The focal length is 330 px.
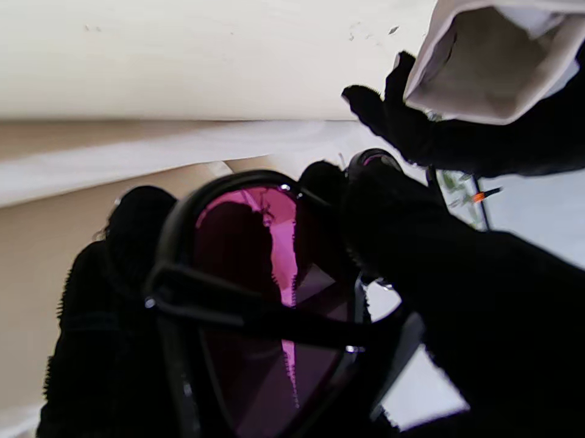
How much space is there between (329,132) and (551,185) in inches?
30.90

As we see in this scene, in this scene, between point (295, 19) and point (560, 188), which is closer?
point (295, 19)

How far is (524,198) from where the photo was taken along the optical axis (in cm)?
107.6

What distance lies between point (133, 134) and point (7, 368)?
0.280 metres

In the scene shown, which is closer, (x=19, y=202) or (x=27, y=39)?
(x=27, y=39)

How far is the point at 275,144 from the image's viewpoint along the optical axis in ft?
1.905

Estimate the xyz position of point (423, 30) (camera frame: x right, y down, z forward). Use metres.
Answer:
(0.156, -0.227, 0.409)

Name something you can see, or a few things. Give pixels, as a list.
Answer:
- glasses [258, 292]

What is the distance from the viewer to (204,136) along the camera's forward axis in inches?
19.00

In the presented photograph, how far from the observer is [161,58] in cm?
30.5

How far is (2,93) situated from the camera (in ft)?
0.903

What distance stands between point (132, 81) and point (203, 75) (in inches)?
2.95

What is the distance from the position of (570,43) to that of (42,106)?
0.406 metres

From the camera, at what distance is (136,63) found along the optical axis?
0.299 m

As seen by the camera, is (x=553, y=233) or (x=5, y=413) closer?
(x=5, y=413)

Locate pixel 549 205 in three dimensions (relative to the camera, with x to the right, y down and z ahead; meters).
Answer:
(0.763, -0.039, 1.048)

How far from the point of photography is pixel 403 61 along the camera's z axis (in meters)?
0.181

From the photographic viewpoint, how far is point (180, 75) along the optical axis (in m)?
0.343
